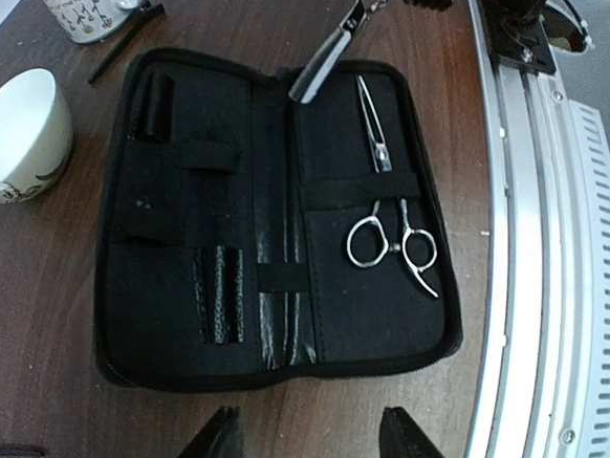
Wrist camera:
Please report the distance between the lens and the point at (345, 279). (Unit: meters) 0.206 meters
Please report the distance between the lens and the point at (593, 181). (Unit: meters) 0.222 meters
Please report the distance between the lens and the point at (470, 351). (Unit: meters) 0.194 meters
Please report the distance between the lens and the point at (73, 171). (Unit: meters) 0.253 meters
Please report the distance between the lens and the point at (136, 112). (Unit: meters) 0.196 meters
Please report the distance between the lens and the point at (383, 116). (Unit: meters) 0.242 meters
